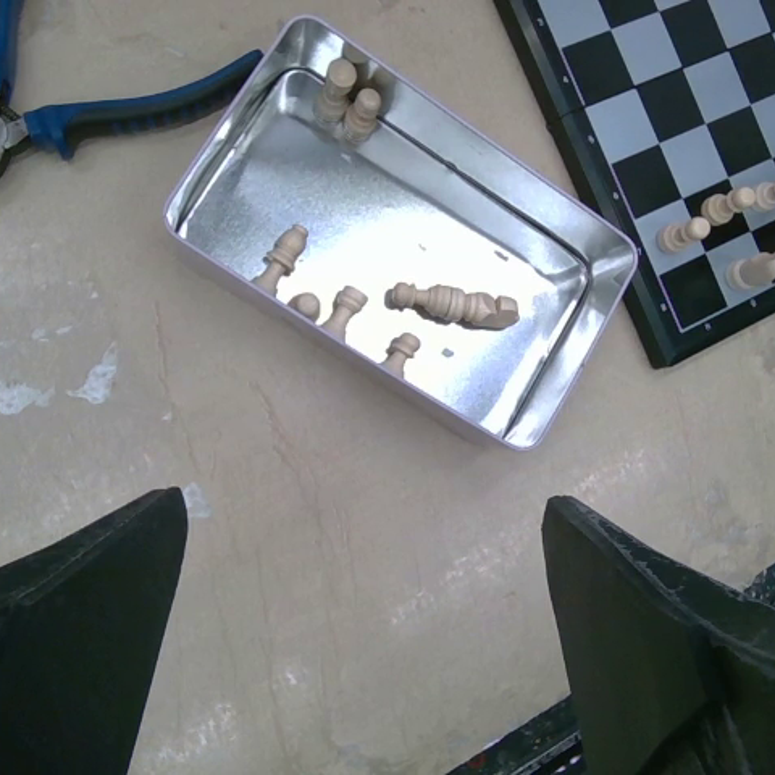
### To get the pawn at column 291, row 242 sliding toward the blue handle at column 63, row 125, which side of it do I hit, left or right, camera view?
Right

### Would the blue handle get closer to the centre if the camera's view shifted right?
No

### If the gripper and the pawn were listed in the camera's left-to-right order, would the pawn come first?
Yes

### To crop the pawn out of the photo while keeping the blue handle, which edge should you trim from: bottom or top?
Bottom

